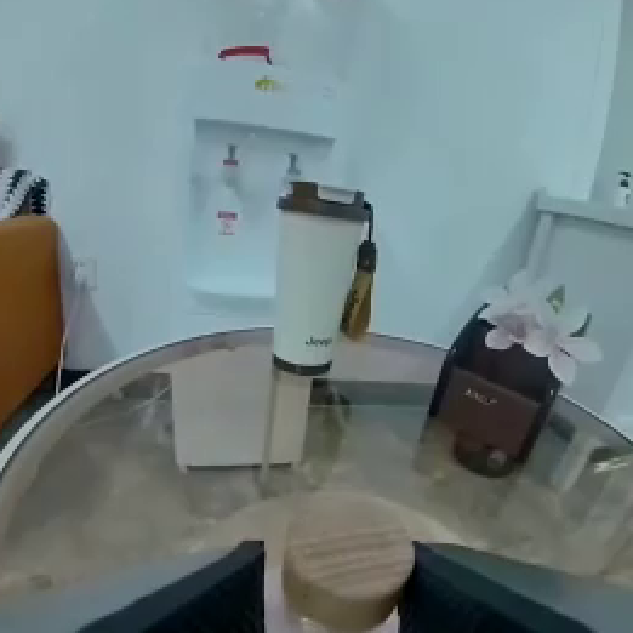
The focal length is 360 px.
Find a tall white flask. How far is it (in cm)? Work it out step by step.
Location: (316, 297)
Endpoints: (321, 375), (325, 188)
Size in the image = sqrt((325 - 321)^2 + (375 - 188)^2) = 187 px
Real size ≈ 19.0 cm
Distance = focal length * real size / size in the image = 360 * 19.0 / 187 = 36.6 cm
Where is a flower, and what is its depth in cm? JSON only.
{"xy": [537, 333], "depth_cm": 27.4}
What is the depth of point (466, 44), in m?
0.803
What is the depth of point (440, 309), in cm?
115.9
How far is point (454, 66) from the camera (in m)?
0.829
